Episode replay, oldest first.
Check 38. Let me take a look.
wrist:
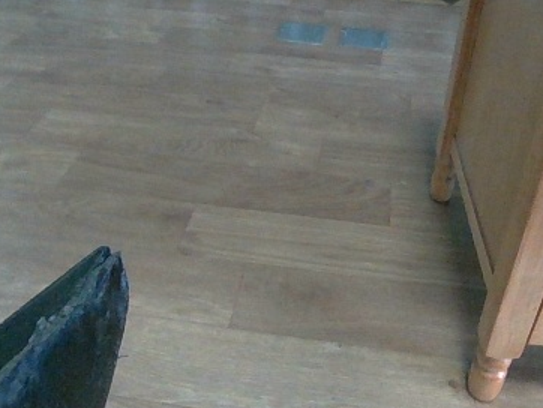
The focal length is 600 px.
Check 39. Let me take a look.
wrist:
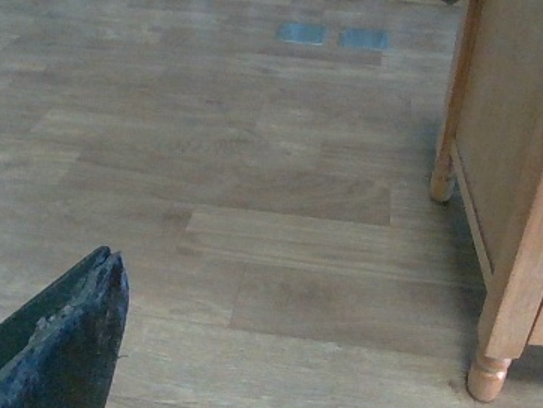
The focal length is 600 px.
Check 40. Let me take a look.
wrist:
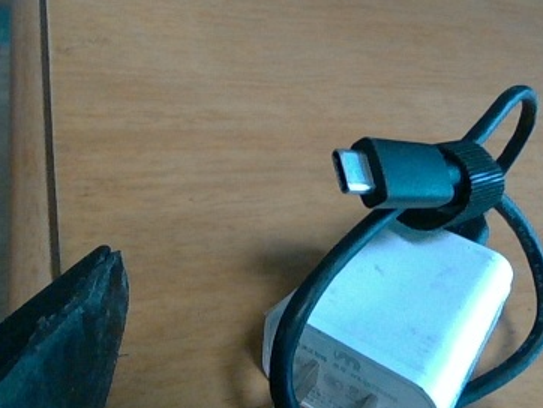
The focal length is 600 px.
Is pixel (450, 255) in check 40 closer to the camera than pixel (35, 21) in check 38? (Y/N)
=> Y
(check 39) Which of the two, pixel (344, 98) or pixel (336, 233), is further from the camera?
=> Pixel (344, 98)
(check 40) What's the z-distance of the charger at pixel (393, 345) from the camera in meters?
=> Approximately 0.12 metres
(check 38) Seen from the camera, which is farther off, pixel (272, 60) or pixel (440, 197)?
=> Pixel (272, 60)
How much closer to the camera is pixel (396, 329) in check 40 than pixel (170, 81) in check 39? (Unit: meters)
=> 1.26 metres
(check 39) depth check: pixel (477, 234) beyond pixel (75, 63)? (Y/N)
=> N
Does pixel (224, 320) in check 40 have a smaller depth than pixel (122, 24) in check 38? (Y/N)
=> Y
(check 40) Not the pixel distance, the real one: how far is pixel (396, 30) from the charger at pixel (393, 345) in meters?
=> Approximately 0.22 metres
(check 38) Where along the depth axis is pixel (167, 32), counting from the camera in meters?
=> Approximately 1.64 metres
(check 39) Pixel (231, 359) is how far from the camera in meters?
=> Approximately 0.76 metres
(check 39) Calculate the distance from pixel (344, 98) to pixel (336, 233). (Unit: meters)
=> Approximately 0.47 metres
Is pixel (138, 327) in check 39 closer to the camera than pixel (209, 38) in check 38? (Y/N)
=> Y
